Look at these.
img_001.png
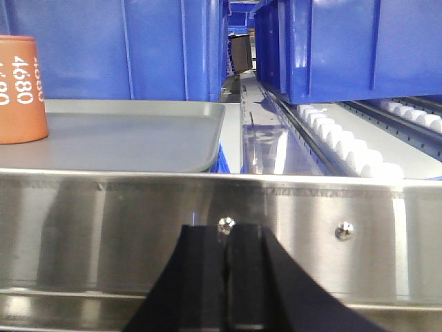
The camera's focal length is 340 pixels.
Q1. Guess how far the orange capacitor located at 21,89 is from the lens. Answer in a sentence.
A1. The distance between the lens and the orange capacitor located at 21,89 is 268 mm.

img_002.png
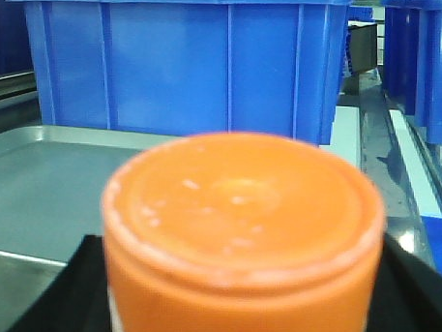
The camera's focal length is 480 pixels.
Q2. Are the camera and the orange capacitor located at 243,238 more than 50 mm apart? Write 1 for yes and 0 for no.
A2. 1

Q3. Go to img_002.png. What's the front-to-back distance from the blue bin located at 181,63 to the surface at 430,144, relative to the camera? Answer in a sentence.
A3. Subtracting the depth of the blue bin located at 181,63 from that of the surface at 430,144 gives 90 mm.

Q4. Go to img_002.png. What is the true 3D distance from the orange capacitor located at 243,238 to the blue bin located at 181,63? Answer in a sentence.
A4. The direct distance between the orange capacitor located at 243,238 and the blue bin located at 181,63 works out to 430 mm.

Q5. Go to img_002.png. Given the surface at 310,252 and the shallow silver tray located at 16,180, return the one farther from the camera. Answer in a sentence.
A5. Seen from the camera, of the surface at 310,252 and the shallow silver tray located at 16,180 the further one is the shallow silver tray located at 16,180.

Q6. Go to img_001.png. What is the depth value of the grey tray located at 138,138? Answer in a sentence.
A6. The grey tray located at 138,138 sits 316 mm from the camera.

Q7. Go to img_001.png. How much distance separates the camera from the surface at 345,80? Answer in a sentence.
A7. Relative to the camera, the surface at 345,80 sits at a depth of 534 mm.

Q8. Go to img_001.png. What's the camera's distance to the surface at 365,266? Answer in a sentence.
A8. The surface at 365,266 has a depth from the camera of 132 mm.

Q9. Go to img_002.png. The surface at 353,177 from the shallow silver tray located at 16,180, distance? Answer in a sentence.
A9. From the surface at 353,177 to the shallow silver tray located at 16,180 it is 399 mm.

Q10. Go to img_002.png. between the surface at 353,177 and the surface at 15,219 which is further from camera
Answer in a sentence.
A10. In terms of distance to the camera, between the surface at 353,177 and the surface at 15,219 the larger belongs to the surface at 15,219.

